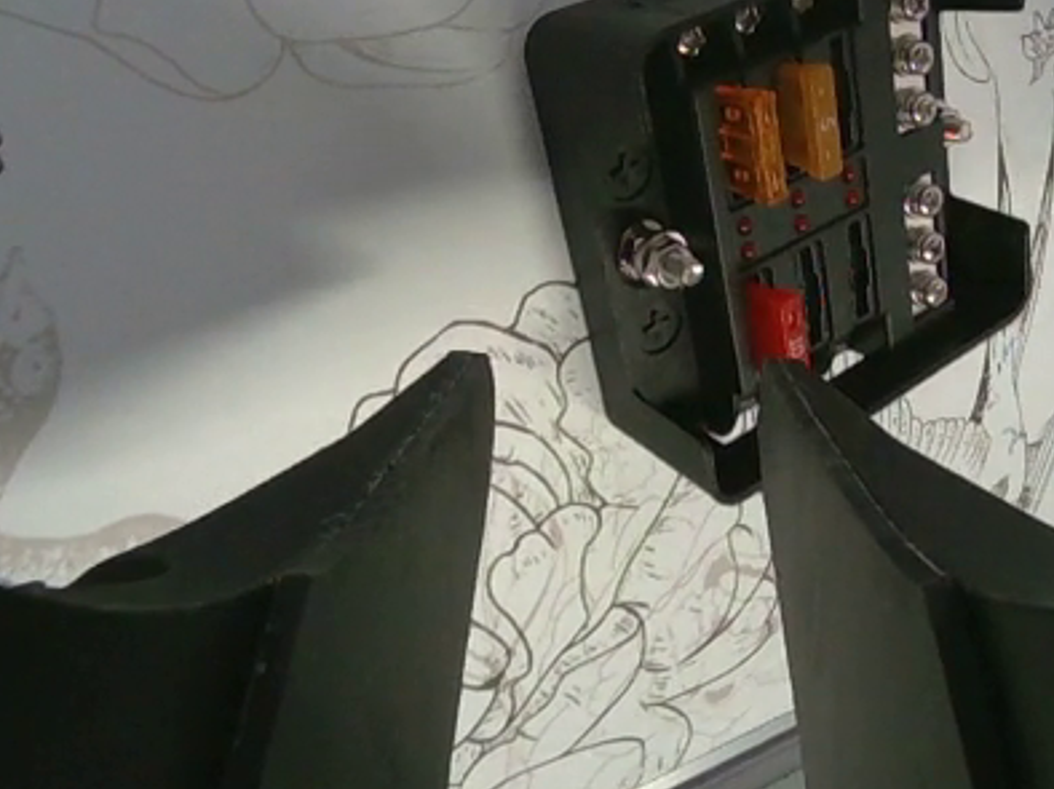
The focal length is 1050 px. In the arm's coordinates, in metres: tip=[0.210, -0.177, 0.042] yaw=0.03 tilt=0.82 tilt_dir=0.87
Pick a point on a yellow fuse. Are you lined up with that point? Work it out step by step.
Yellow fuse: pixel (803, 84)
Spot straight below the gripper: (468, 301)
Gap right in the picture ≈ 0.045 m
Gap up in the picture ≈ 0.037 m
Picture right, in the arm's axes = (cos(yaw), sin(yaw)) = (cos(0.03), sin(0.03)) = (1.000, 0.030)
Picture up, in the arm's axes = (-sin(yaw), cos(yaw)) = (-0.030, 1.000)
Move = gap right * picture right + gap up * picture up = 0.045 * (1.000, 0.030) + 0.037 * (-0.030, 1.000) = (0.044, 0.038) m
Target = tip + move = (0.210, -0.177) + (0.044, 0.038) = (0.254, -0.139) m
Length of the move = sqrt(0.044^2 + 0.038^2) = 0.058 m
Lined up (within 0.02 m)? 0.058 >= 0.02, so no
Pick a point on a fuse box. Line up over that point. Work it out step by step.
Fuse box: pixel (750, 124)
Spot straight below the gripper: (468, 301)
Gap right in the picture ≈ 0.035 m
Gap up in the picture ≈ 0.031 m
Picture right, in the arm's axes = (cos(yaw), sin(yaw)) = (cos(0.03), sin(0.03)) = (1.000, 0.030)
Picture up, in the arm's axes = (-sin(yaw), cos(yaw)) = (-0.030, 1.000)
Move = gap right * picture right + gap up * picture up = 0.035 * (1.000, 0.030) + 0.031 * (-0.030, 1.000) = (0.034, 0.032) m
Target = tip + move = (0.210, -0.177) + (0.034, 0.032) = (0.244, -0.145) m
Length of the move = sqrt(0.034^2 + 0.032^2) = 0.047 m
Lined up already (within 0.02 m)? 0.047 >= 0.02, so no
